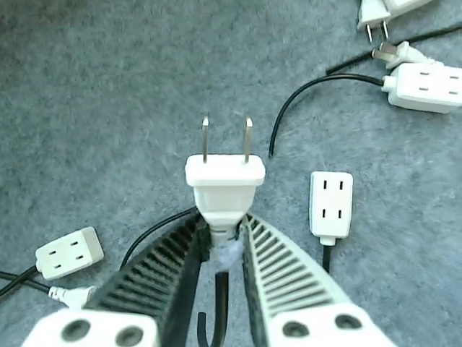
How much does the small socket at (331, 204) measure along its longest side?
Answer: Around 4.9 cm, longest side.
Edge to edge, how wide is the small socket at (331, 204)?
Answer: I'd estimate 3.1 cm.
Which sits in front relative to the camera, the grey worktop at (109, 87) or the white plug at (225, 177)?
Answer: The white plug is closer to the camera.
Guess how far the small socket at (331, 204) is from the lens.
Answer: The small socket at (331, 204) sits about 24.8 cm away.
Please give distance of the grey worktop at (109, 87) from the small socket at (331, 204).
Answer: It's about 21.3 cm.
